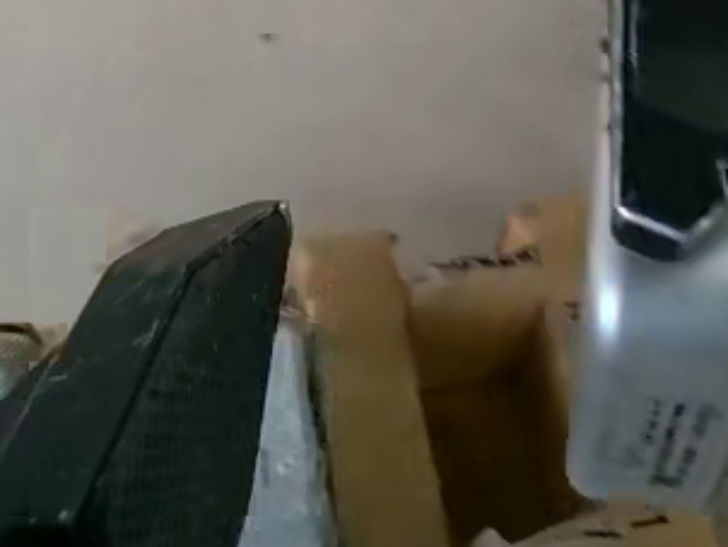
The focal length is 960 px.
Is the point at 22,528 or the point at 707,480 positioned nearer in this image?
the point at 22,528

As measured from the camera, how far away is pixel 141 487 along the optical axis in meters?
0.07

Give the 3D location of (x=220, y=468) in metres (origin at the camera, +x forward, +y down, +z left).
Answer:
(0.083, 0.016, 0.012)

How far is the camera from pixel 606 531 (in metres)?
0.16

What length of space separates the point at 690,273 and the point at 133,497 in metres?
0.04

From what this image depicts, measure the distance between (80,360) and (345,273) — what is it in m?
0.11

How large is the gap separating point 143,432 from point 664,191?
40 mm

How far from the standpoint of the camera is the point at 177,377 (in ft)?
0.24

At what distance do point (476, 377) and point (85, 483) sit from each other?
13.4 cm

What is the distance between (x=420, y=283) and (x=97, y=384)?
11.4 cm

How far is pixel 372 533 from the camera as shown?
0.16 metres

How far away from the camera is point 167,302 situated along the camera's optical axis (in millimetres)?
76

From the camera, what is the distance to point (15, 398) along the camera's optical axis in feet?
0.23

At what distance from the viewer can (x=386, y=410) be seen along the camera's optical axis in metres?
0.17

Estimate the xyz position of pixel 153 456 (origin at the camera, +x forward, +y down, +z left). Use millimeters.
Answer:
(69, 12, 14)

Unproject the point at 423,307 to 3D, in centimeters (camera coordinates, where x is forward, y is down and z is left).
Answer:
(18.1, 0.6, -1.2)

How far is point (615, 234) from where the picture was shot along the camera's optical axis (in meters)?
0.07

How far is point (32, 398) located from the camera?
0.228 ft
